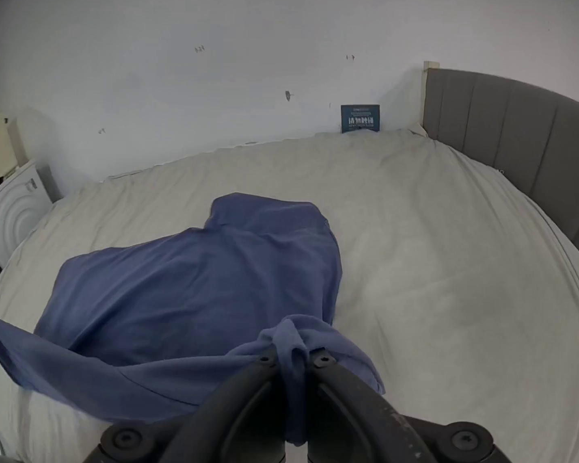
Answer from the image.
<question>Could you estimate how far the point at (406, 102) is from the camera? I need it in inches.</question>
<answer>34.0 in</answer>
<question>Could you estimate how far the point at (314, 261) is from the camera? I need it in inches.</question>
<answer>12.3 in</answer>
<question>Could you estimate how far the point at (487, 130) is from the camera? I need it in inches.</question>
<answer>17.4 in</answer>
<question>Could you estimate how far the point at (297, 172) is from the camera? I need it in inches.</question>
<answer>23.0 in</answer>
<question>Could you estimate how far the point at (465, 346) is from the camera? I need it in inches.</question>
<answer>7.6 in</answer>
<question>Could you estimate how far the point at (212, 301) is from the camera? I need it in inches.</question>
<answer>11.8 in</answer>
